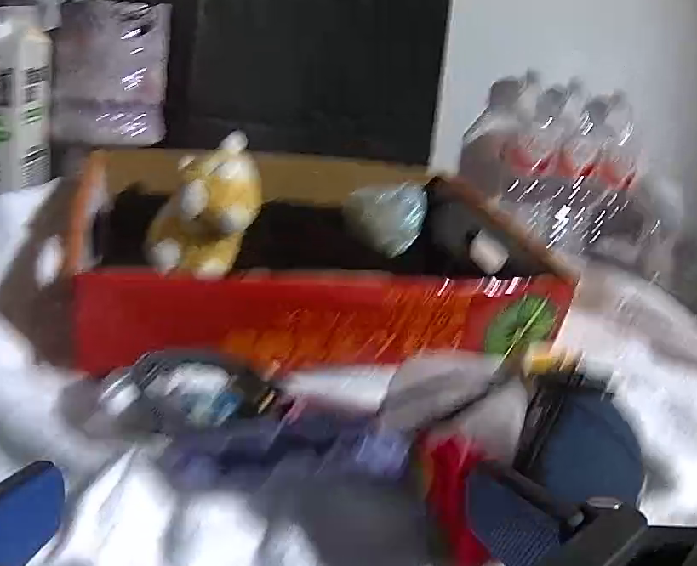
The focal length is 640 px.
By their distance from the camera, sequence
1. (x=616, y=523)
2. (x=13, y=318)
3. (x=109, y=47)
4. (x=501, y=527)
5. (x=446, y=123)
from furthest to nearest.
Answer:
(x=446, y=123), (x=109, y=47), (x=13, y=318), (x=501, y=527), (x=616, y=523)

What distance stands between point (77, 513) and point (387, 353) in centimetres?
22.1

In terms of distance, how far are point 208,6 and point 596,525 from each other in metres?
0.577

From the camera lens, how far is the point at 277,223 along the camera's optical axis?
50.8 centimetres

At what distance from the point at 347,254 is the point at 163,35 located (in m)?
0.289

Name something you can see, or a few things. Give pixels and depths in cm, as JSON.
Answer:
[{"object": "navy pouch", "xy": [580, 438], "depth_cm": 25.3}, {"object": "yellow plush toy", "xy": [206, 209], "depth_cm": 37.8}, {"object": "open red cardboard box", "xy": [317, 319], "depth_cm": 35.7}]

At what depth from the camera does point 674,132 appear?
29.94 inches

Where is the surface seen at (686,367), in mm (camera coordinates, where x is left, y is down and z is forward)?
(-258, 60, 431)

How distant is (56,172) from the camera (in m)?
0.595

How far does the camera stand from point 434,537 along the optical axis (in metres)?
0.248

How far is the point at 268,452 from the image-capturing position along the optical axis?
0.222 metres

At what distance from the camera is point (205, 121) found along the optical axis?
58.6 cm

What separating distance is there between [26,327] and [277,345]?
0.501ft

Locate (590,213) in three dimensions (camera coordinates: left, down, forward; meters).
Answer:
(-0.303, -0.087, 0.754)

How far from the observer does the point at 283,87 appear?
591 millimetres

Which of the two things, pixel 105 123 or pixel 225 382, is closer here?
pixel 225 382

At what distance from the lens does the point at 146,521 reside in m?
0.221

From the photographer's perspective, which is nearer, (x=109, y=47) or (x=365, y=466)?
(x=365, y=466)
